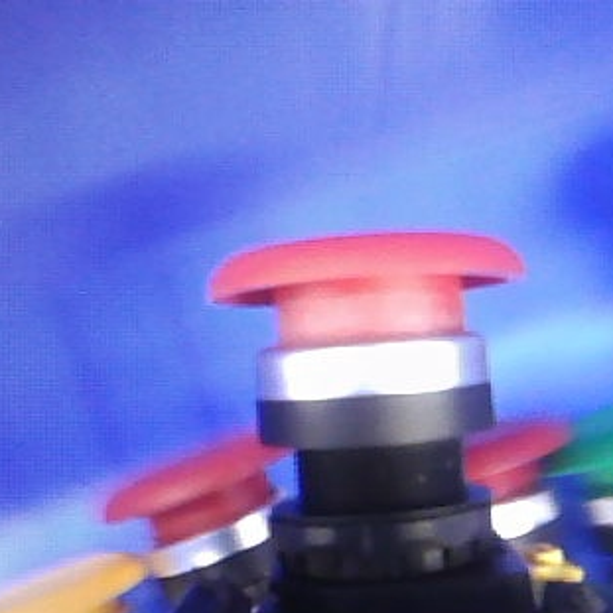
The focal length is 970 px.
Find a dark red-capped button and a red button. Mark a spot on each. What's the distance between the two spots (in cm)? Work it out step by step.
Dark red-capped button: at (200, 493), depth: about 17.9 cm
Red button: at (371, 286), depth: about 11.1 cm
Gap across the image: about 4.3 cm
Depth gap = 17.9 - 11.1 = 6.8 cm
Distance = sqrt(gap across the image^2 + depth gap^2) = sqrt(4.3^2 + 6.8^2) = 8.0 cm
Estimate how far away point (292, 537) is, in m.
0.115
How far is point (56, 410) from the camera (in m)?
0.211
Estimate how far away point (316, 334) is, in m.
0.113
